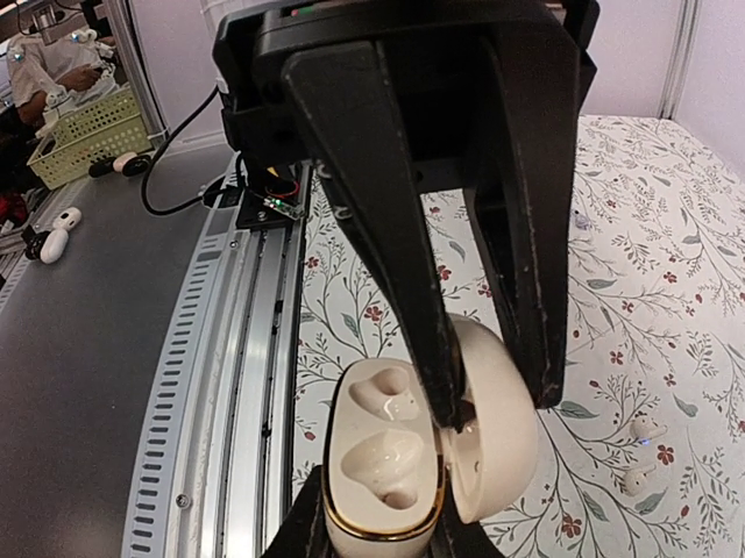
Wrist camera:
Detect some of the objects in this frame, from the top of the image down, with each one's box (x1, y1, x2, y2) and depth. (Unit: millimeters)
1. yellow plastic basket: [28, 87, 151, 189], 597 mm
2. small white plastic piece: [52, 207, 83, 231], 494 mm
3. small white plastic piece: [41, 228, 69, 264], 446 mm
4. small white plastic piece: [349, 367, 420, 422], 91 mm
5. small white plastic piece: [630, 415, 668, 445], 238 mm
6. small white plastic piece: [623, 464, 655, 496], 213 mm

